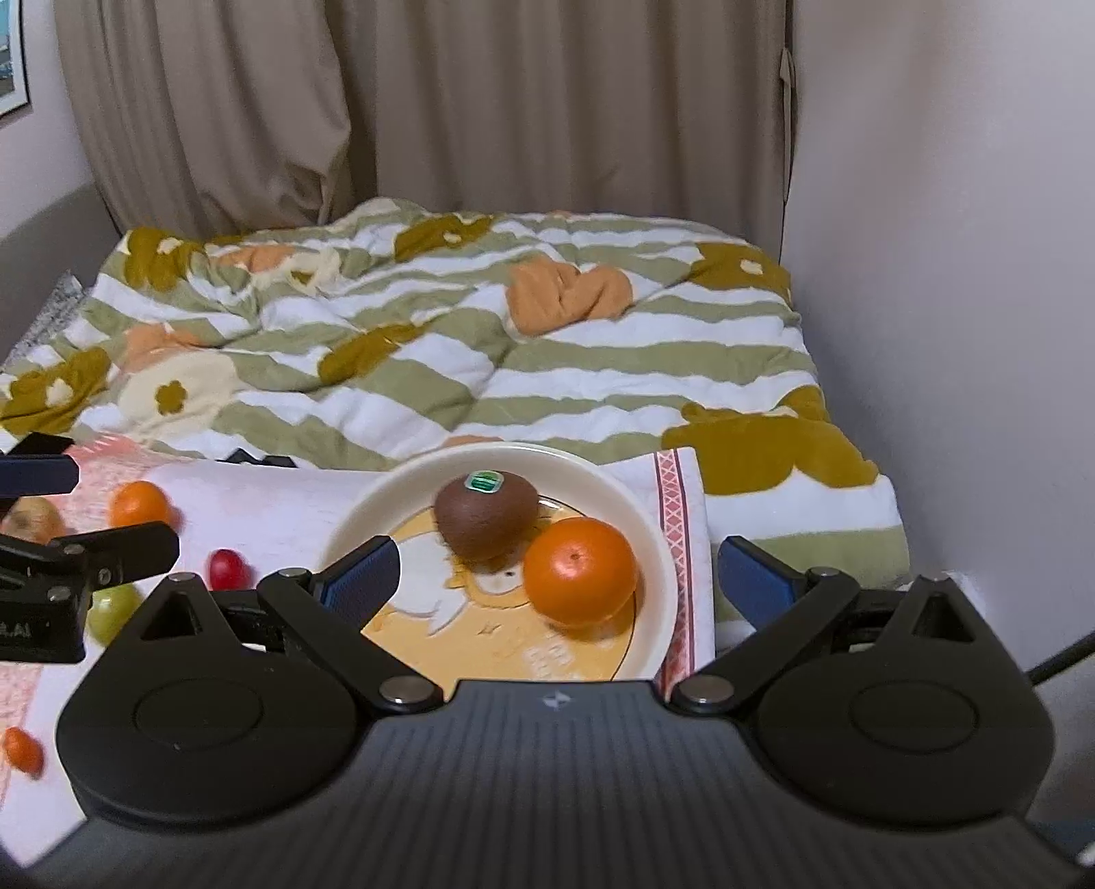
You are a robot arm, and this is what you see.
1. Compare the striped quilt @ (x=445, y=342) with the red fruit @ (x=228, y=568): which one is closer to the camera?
The closer one is the red fruit.
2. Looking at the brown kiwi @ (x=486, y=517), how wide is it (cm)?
Somewhere near 6.1 cm.
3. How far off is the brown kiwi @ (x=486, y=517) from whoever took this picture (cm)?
About 27.6 cm.
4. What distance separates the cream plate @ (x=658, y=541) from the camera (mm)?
It's roughly 267 mm from the lens.
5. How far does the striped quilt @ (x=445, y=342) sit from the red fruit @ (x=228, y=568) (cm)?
~49.9 cm
